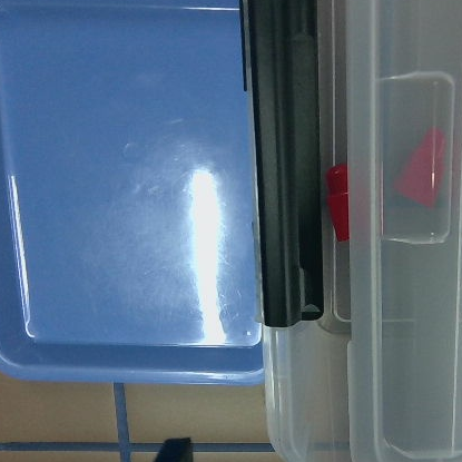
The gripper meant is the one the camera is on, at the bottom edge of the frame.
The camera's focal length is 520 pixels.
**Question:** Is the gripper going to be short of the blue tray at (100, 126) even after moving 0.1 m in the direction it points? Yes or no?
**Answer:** Yes.

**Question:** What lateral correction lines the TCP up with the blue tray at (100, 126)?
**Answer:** Left by 0.184 m.

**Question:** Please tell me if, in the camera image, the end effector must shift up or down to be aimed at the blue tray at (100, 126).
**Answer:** Up.

